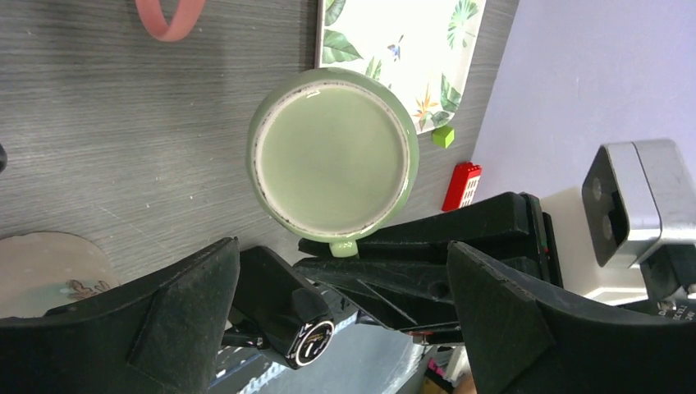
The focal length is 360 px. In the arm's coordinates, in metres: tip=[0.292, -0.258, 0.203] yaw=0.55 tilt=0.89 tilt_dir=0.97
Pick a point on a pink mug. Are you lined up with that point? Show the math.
Pink mug: pixel (167, 32)
Going straight down, the gripper lands at: (292, 213)
Error right in the picture ≈ 0.007 m, after correcting for the viewing angle (in raw pixels, the point is left of the landing spot)
Error up in the picture ≈ 0.071 m
Picture right, in the arm's axes = (cos(yaw), sin(yaw)) = (cos(0.55), sin(0.55)) = (0.853, 0.523)
Picture up, in the arm's axes = (-sin(yaw), cos(yaw)) = (-0.523, 0.853)
Move = error right × picture right + error up × picture up = 0.007 × (0.853, 0.523) + 0.071 × (-0.523, 0.853) = (-0.031, 0.064) m
Goal = tip + move = (0.292, -0.258) + (-0.031, 0.064) = (0.261, -0.194) m
Length of the move = √((-0.031)² + 0.064²) = 0.071 m
Lined up (within 0.02 m)? 0.071 ≥ 0.02, so no
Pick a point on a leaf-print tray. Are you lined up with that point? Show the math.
Leaf-print tray: pixel (402, 41)
Going straight down, the gripper lands at: (292, 213)
Error right in the picture ≈ 0.290 m
Error up in the picture ≈ 0.035 m
Picture right, in the arm's axes = (cos(yaw), sin(yaw)) = (cos(0.55), sin(0.55)) = (0.853, 0.523)
Picture up, in the arm's axes = (-sin(yaw), cos(yaw)) = (-0.523, 0.853)
Move = error right × picture right + error up × picture up = 0.290 × (0.853, 0.523) + 0.035 × (-0.523, 0.853) = (0.229, 0.182) m
Goal = tip + move = (0.292, -0.258) + (0.229, 0.182) = (0.521, -0.076) m
Length of the move = √(0.229² + 0.182²) = 0.293 m
Lined up (within 0.02 m)? 0.293 ≥ 0.02, so no
